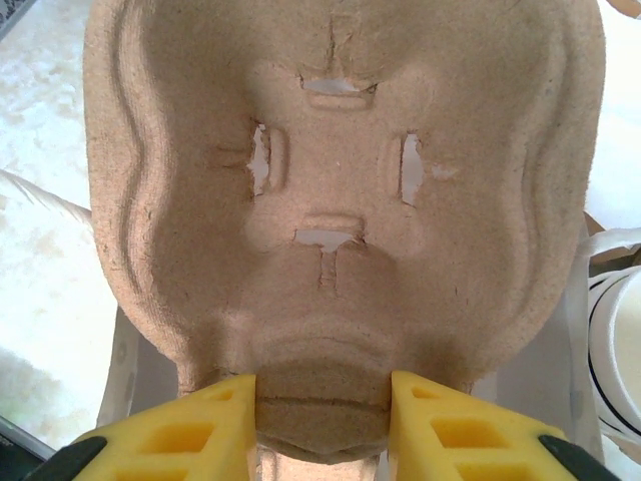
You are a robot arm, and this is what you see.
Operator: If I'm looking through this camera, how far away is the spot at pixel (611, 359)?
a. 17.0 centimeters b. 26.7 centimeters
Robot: a
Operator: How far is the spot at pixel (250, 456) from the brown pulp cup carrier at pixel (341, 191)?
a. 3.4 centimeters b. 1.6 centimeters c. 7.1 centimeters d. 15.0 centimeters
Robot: c
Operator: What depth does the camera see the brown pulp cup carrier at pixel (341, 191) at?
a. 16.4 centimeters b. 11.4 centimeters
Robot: b
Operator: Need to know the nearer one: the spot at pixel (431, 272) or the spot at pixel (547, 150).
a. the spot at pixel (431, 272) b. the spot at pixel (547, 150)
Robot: b
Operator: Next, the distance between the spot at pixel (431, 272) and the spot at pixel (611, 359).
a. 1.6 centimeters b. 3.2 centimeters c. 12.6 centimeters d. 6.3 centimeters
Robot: c
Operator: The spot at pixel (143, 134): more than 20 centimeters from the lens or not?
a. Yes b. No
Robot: b
